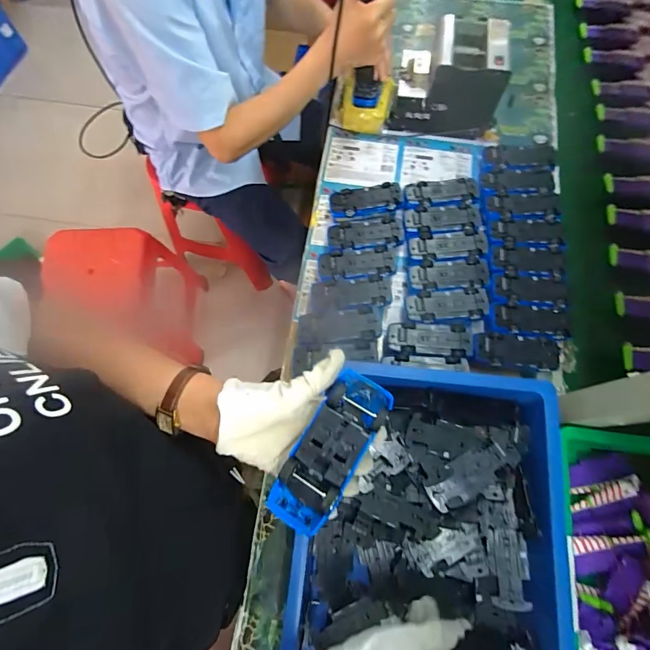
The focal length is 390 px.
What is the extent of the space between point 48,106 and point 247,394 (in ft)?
7.139

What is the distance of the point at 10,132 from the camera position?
179.8 cm

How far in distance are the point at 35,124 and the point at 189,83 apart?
5.700ft

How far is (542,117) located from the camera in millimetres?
790

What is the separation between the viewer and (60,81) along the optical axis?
1883 millimetres

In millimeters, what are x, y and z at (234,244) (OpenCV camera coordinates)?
(-311, -279, 1332)

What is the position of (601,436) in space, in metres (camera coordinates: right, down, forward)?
(0.367, 0.147, 0.512)

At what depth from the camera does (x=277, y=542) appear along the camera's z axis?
1.788 ft

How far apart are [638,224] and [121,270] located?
3.880 feet

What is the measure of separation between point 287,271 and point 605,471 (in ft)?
2.423

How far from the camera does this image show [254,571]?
21.12 inches

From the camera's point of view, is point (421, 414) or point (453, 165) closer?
point (421, 414)

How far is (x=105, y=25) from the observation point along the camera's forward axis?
2.084 ft

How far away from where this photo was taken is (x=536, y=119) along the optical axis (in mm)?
788

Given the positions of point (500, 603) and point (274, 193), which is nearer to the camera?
point (500, 603)

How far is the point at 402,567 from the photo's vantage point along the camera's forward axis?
501 mm

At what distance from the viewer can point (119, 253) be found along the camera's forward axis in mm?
1059

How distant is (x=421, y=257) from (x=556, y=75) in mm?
598

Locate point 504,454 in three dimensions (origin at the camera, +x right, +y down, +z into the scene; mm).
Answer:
(233, 169, 502)

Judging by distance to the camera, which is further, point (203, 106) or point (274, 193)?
point (274, 193)

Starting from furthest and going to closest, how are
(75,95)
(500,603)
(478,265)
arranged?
(75,95) → (478,265) → (500,603)

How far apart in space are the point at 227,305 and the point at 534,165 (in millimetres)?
1072

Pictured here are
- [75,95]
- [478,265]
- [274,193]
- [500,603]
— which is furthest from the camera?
[75,95]
